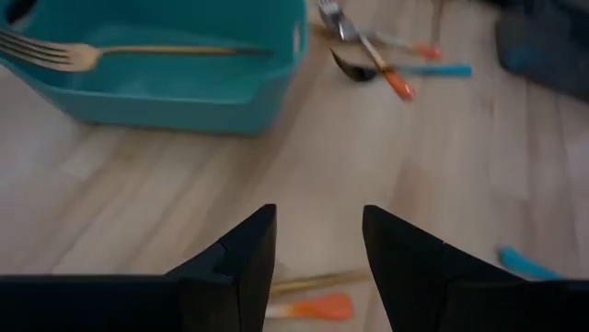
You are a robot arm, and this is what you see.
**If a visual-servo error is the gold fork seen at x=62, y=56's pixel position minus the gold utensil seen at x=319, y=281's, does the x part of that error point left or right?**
Left

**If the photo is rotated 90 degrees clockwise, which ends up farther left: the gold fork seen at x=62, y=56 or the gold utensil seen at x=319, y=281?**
The gold utensil

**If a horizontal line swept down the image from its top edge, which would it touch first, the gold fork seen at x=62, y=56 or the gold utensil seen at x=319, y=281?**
The gold fork

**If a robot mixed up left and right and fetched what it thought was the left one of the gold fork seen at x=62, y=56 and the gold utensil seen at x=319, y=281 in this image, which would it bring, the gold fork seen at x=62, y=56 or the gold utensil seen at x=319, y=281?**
The gold utensil

